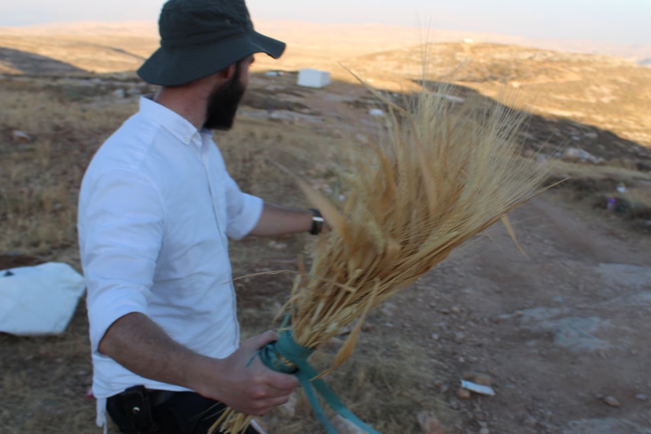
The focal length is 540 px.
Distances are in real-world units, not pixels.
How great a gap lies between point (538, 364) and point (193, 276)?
2969 mm

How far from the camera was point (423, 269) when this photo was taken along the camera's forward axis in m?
1.48

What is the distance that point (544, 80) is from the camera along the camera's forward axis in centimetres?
2547

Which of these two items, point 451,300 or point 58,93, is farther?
point 58,93

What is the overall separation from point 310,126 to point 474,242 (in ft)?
38.1

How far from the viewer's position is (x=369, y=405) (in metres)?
3.22

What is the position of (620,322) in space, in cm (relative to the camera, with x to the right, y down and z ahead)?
(238, 85, 425)

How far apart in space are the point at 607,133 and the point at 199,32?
20.8 m

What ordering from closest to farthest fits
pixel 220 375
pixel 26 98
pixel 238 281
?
pixel 220 375, pixel 238 281, pixel 26 98

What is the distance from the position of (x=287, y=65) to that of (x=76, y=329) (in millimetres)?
31752

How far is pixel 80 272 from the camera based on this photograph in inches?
194

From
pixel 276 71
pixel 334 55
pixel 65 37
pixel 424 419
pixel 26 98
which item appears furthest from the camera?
pixel 65 37

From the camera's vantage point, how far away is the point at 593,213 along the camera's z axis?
876 centimetres

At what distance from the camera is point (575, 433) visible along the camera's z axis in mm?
3005

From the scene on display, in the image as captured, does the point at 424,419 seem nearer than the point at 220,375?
No

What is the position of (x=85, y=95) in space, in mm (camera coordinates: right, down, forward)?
(-6536, -3331, 15245)

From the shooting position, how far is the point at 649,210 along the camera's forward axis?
8.21m

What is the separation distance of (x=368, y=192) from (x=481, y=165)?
0.31 meters

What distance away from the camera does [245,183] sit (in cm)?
796

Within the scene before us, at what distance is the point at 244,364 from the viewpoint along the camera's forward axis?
1304mm

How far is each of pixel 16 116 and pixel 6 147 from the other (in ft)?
7.38

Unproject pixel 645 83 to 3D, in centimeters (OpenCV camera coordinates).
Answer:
(1621, -677, 2663)

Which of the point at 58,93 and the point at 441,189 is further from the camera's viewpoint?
the point at 58,93
